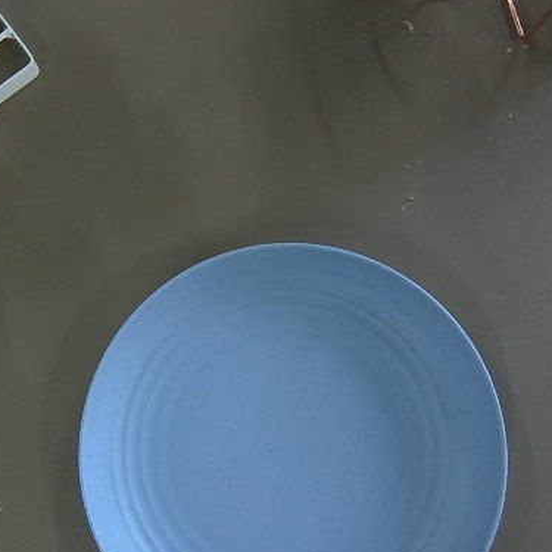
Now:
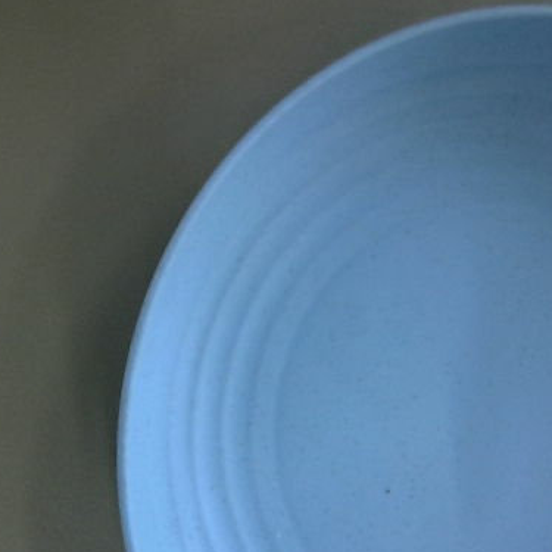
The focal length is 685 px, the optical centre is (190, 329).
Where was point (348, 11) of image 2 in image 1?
[190, 250]
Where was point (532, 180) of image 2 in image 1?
[292, 320]
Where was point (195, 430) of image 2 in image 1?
[125, 459]
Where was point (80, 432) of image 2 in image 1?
[74, 464]
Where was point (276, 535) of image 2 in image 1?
[173, 511]
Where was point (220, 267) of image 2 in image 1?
[129, 380]
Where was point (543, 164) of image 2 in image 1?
[296, 312]
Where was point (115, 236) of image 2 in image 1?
[85, 369]
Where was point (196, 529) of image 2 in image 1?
[129, 507]
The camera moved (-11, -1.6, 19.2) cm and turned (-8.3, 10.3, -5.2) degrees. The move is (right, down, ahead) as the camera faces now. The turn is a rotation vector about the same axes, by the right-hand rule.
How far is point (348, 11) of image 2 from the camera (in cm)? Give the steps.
Match in image 1: (190, 250)
Lens distortion: small
With the camera's turn undone = (190, 250) rotated by (8.3, -10.3, 5.2) degrees = (76, 139)
Disparity in x = 76 - 348 = -272 px
Pixels from centre = 76 - 190 = -114 px
Depth = (focal length · move right - pixels from centre · move ahead) / disparity = (685 · (-11) - (-114) · 19.2) / (-272) = (-7535 - (-2188.8)) / (-272) = -5346.2 / (-272) = 19.7 cm
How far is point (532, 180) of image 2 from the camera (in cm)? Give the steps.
Match in image 1: (292, 320)
Lens distortion: small
With the camera's turn undone = (292, 320) rotated by (8.3, -10.3, 5.2) degrees = (173, 224)
Disparity in x = 173 - 532 = -359 px
Pixels from centre = 173 - 190 = -17 px
Depth = (focal length · move right - pixels from centre · move ahead) / disparity = (685 · (-11) - (-17) · 19.2) / (-359) = (-7535 - (-326.4)) / (-359) = -7208.6 / (-359) = 20.1 cm
